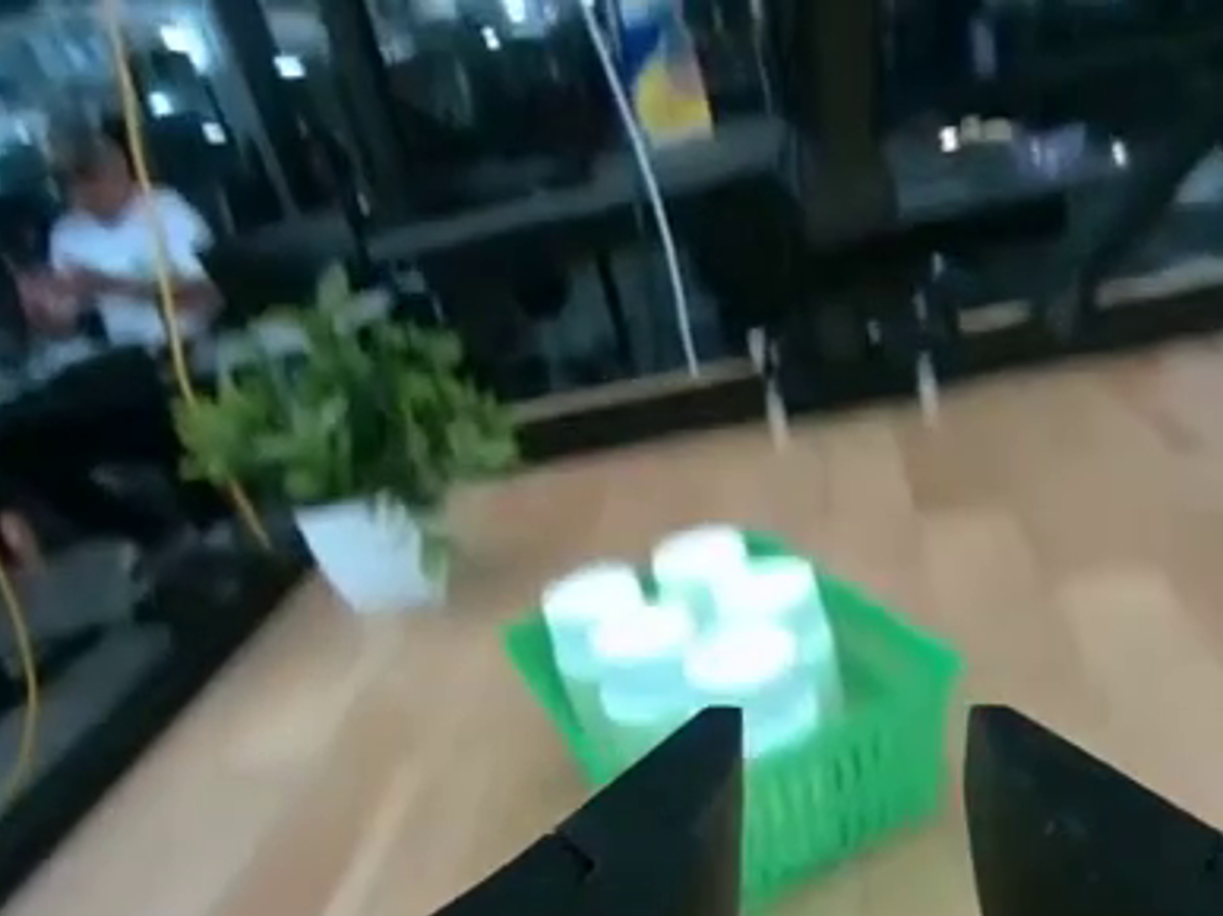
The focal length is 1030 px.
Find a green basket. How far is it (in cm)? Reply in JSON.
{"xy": [845, 788], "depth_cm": 31.1}
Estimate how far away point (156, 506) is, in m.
3.373
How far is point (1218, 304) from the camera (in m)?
0.717
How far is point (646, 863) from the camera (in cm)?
7.1
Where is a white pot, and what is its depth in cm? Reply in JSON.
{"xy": [368, 541], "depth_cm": 55.1}
